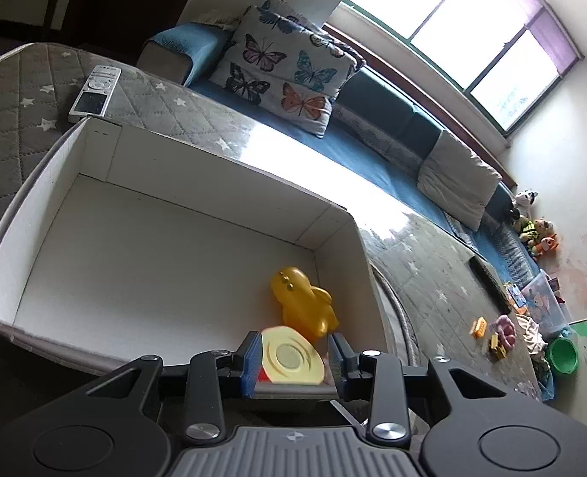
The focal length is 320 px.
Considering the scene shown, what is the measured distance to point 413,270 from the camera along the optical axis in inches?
18.66

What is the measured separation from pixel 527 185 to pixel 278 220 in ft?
9.066

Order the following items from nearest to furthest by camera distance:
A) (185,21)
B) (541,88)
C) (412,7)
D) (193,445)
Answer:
(193,445) < (185,21) < (412,7) < (541,88)

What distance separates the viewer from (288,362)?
8.45 inches

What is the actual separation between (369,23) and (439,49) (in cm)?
67.1

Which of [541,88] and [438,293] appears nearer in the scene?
[438,293]

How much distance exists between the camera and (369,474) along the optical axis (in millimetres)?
45

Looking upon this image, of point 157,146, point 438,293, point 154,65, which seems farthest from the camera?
point 154,65

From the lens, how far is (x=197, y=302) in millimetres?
244

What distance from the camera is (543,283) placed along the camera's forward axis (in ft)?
5.164

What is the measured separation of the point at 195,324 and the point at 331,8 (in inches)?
74.20

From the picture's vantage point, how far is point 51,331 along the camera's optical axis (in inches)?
6.33

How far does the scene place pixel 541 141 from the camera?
211.6cm

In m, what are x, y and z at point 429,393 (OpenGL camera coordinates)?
(0.041, -0.046, -0.082)

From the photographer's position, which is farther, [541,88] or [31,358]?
[541,88]

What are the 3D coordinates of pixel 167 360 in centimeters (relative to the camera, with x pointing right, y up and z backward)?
(-8.8, -8.3, -20.0)

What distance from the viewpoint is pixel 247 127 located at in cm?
48.6

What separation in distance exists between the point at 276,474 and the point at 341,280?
272 millimetres

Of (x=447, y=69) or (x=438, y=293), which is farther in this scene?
(x=447, y=69)

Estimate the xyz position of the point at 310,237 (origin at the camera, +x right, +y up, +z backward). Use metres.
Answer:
(0.019, 0.001, -0.347)

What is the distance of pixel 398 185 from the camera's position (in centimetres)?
169.7

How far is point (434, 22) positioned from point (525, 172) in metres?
1.491

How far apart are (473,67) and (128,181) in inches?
116.60
